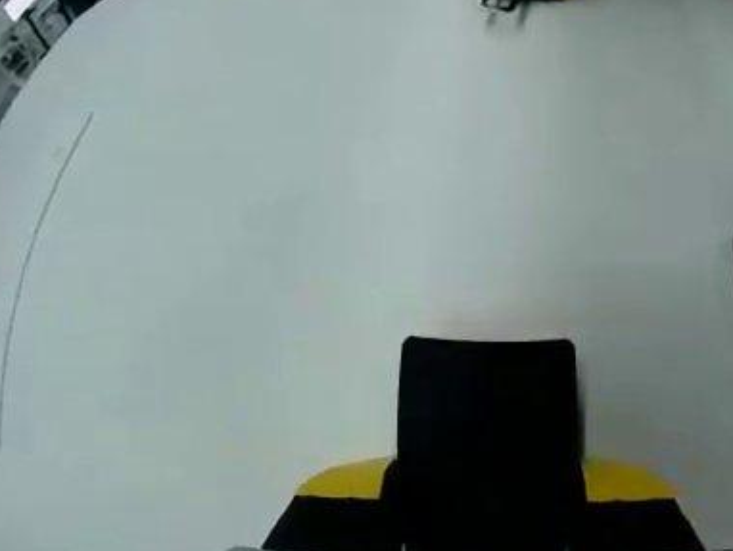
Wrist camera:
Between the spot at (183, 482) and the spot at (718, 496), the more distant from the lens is the spot at (183, 482).
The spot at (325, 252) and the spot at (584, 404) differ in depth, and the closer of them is the spot at (584, 404).
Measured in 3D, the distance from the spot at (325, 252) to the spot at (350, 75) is 100 mm.
